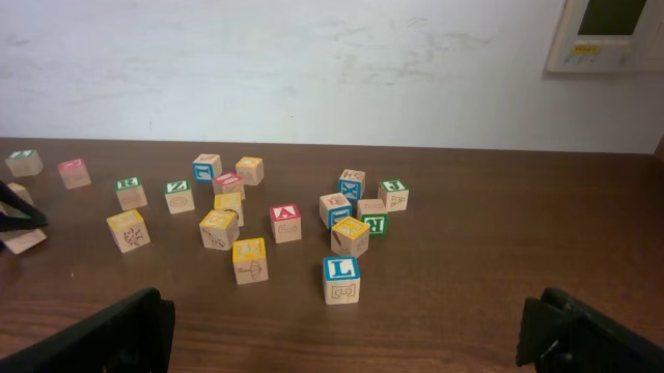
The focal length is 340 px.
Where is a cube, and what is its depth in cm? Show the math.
Location: (250, 257)
Opposite edges: (246, 239), (253, 282)
Apparent size = √((253 - 246)² + (282 - 239)²) = 44 px
Actual size ≈ 4.2 cm
Depth = focal length · actual size / apparent size = 340 · 4.2 / 44 = 32.5 cm
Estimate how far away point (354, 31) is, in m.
0.531
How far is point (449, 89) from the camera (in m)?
0.573
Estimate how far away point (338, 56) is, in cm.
55.1
